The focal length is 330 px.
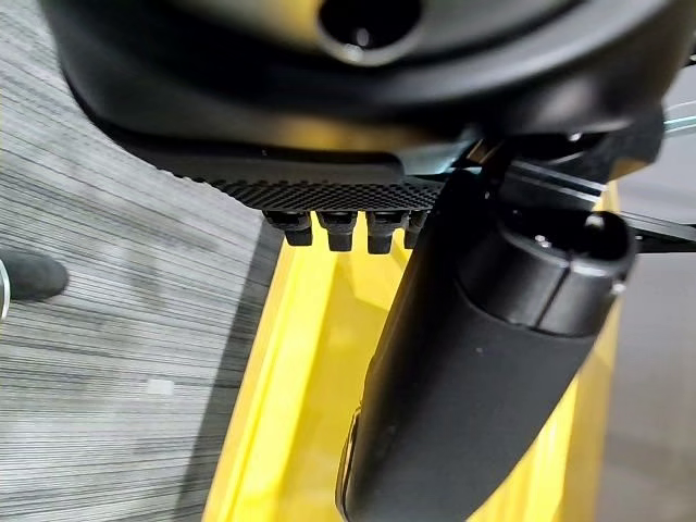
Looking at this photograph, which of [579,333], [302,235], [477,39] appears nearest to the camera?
[477,39]

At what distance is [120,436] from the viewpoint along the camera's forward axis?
565mm

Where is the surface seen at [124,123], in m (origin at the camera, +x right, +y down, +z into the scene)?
(-0.043, -0.027, 0.059)

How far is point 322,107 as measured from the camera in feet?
0.180

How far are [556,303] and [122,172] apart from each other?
683 mm

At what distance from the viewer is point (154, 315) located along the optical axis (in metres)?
0.597

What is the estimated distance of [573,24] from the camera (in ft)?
0.138

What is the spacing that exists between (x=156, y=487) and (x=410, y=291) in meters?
0.767

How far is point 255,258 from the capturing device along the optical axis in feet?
2.416

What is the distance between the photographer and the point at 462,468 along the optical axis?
10.0cm

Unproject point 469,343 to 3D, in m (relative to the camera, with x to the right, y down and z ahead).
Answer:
(0.024, 0.016, 0.076)

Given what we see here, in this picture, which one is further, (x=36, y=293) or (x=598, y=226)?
(x=36, y=293)

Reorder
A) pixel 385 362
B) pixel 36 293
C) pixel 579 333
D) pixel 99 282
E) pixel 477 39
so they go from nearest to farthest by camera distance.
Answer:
pixel 477 39 < pixel 579 333 < pixel 385 362 < pixel 36 293 < pixel 99 282

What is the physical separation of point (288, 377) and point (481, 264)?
0.557m

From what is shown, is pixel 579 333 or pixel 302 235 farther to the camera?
pixel 302 235

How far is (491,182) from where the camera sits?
0.065m

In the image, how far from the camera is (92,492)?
1.768 ft

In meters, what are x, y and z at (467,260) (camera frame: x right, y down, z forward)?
(0.021, -0.003, 0.069)

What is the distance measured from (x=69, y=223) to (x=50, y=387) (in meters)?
0.252

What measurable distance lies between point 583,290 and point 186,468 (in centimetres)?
80.2

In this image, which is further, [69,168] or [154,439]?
[154,439]

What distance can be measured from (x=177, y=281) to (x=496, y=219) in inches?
26.67

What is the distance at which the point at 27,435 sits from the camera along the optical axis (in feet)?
1.567
